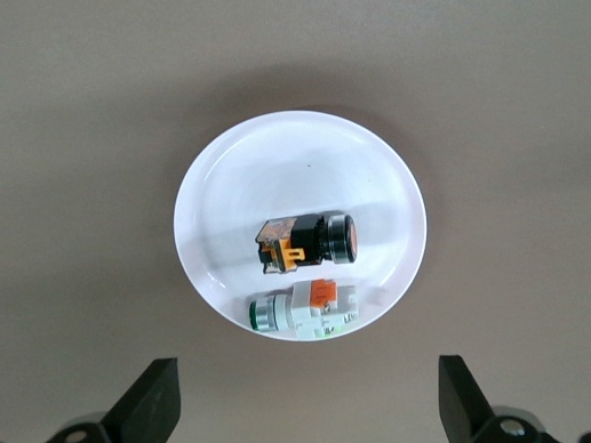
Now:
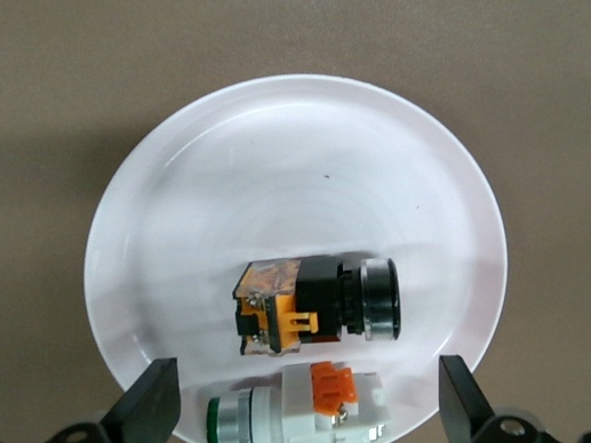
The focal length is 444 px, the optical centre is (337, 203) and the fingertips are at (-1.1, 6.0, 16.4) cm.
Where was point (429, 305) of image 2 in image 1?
[383, 242]
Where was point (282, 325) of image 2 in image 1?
[285, 256]
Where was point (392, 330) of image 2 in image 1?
[347, 257]
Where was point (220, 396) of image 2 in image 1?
[256, 300]
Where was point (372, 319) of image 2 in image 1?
[335, 251]
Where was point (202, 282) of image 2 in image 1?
[241, 233]
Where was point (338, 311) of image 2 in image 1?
[316, 247]
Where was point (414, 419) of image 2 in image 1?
[377, 312]
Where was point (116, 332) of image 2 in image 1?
[194, 265]
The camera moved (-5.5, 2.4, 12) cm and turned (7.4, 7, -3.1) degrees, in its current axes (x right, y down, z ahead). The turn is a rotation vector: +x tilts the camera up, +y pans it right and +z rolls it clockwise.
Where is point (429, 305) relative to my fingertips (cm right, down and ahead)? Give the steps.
In image 1: (383, 242)
Lens distortion: small
Without the rotation = (383, 242) rotated by (-7.4, -7, 3.1) degrees = (325, 301)
Parallax in x = 325 − 429 = -104 px
Pixels from centre = 325 − 337 = -12 px
Depth = (focal length × move right − pixels from centre × move ahead) ÷ parallax = (444 × (-5.5) − (-12) × 12) ÷ (-104) = (-2442 − (-144)) ÷ (-104) = -2298 ÷ (-104) = 22.1 cm
Right of the camera = (x − centre x) × depth ÷ focal length = (429 − 337) × 22.1 ÷ 444 = 4.6 cm
Down from the camera = (y − centre y) × depth ÷ focal length = (305 − 203) × 22.1 ÷ 444 = 5.1 cm
From the fingertips = (right, down, depth) − fingertips = (4.6, 5.1, 22.1) − (-1.1, 6.0, 16.4) = (5.7, -0.9, 5.7) cm
Between the fingers? no
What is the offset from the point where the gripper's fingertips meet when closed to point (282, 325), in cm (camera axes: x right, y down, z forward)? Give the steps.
In image 1: (285, 256)
Lens distortion: small
Without the rotation = (285, 256) rotated by (-7.4, -7, 3.1) degrees = (222, 313)
Parallax in x = 222 − 282 = -60 px
Pixels from centre = 222 − 337 = -115 px
Depth = (focal length × move right − pixels from centre × move ahead) ÷ parallax = (444 × (-5.5) − (-115) × 12) ÷ (-60) = (-2442 − (-1380)) ÷ (-60) = -1062 ÷ (-60) = 17.7 cm
Right of the camera = (x − centre x) × depth ÷ focal length = (282 − 337) × 17.7 ÷ 444 = -2.2 cm
Down from the camera = (y − centre y) × depth ÷ focal length = (325 − 203) × 17.7 ÷ 444 = 4.9 cm
From the fingertips = (right, down, depth) − fingertips = (-2.2, 4.9, 17.7) − (-1.1, 6.0, 16.4) = (-1.1, -1.1, 1.3) cm
Between the fingers? maybe
